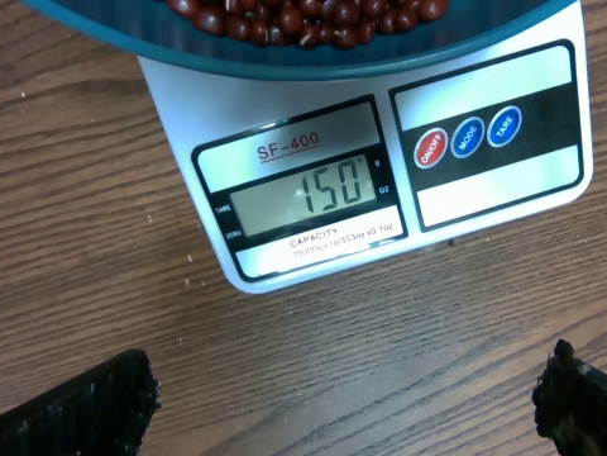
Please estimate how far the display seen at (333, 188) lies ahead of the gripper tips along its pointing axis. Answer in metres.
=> 0.075 metres
